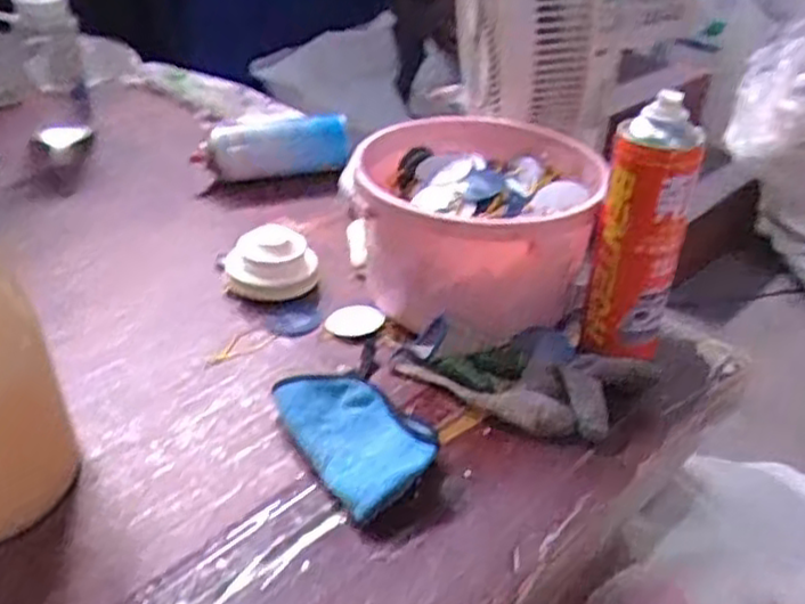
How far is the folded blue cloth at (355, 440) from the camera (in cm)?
60.3
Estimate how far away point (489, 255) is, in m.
0.688
